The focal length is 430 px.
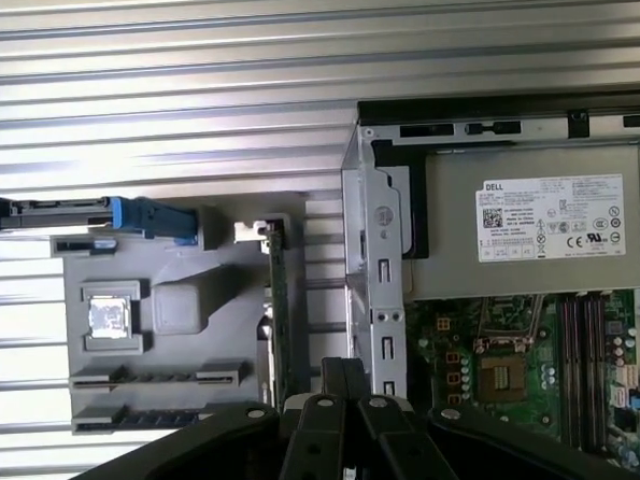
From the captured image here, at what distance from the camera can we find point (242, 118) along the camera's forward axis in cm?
37.7

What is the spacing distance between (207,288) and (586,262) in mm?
213

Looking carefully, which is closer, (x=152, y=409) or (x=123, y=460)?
(x=123, y=460)

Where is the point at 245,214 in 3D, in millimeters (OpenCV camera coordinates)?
(-65, -22, 373)

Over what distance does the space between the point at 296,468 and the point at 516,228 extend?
0.186 m

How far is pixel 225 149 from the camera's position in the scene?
14.88 inches

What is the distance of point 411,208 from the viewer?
0.210m

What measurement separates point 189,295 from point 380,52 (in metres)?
0.272

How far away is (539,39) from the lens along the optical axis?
37.3 cm

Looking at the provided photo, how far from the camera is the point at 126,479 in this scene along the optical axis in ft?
0.259

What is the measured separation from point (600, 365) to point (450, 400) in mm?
131

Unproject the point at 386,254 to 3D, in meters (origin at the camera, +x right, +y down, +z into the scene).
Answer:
(0.032, 0.007, 0.208)

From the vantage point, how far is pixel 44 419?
382mm

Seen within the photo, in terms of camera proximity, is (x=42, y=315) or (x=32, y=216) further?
(x=42, y=315)

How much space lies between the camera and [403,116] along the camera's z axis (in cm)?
21.1

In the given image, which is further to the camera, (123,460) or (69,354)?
(69,354)

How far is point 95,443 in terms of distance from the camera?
38.2 centimetres
